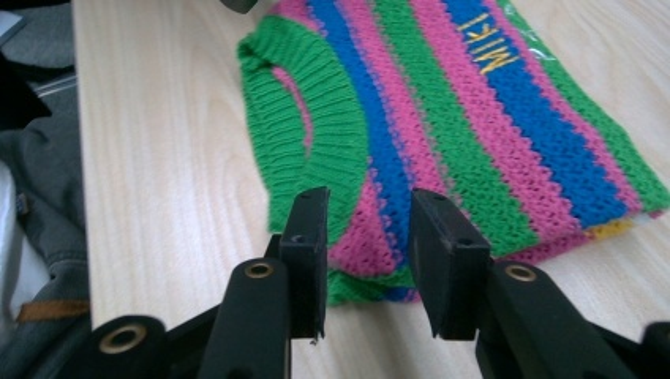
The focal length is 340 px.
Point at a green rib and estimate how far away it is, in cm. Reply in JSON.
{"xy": [654, 196], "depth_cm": 10.7}
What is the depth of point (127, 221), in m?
0.150
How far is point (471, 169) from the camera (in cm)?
12.5
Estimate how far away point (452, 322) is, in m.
0.073
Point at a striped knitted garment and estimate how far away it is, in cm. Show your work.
Pixel: (410, 93)
Opposite edges: (263, 174), (573, 82)
Apparent span = √((573 - 263)² + (174 - 82)²) = 323 px
Actual span ≈ 12.9 cm
Distance from the camera = focal length × actual span / apparent span = 340 × 12.9 / 323 = 13.6 cm
